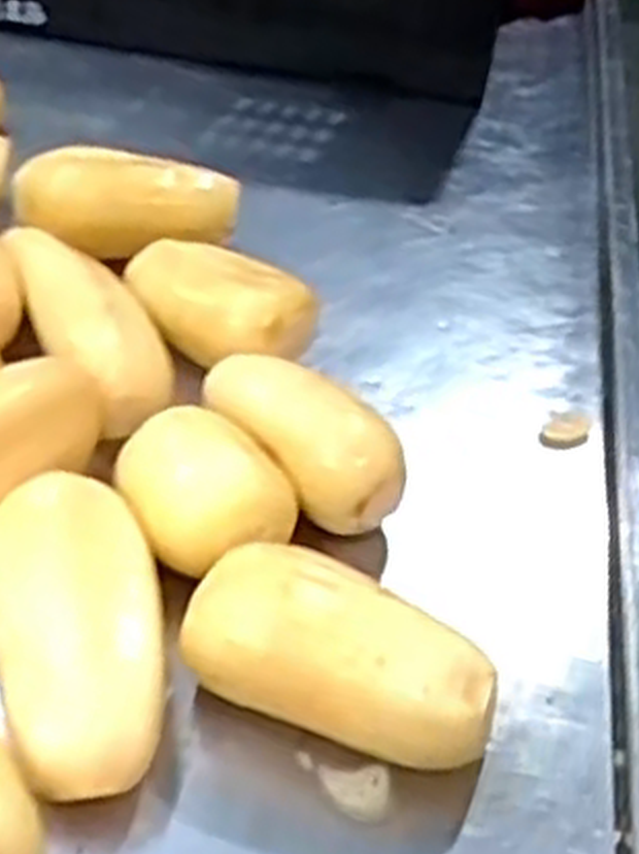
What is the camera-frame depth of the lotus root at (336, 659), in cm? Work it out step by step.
Edge pixels: (190, 596), (494, 713)
True span across the view ~ 15.3 cm
Span in the image = sqrt((494 - 190)**2 + (713 - 596)**2) = 326 px
Focal length ~ 1270 px
Depth = focal length * true span / span in the image = 1270 * 15.3 / 326 = 59.6 cm
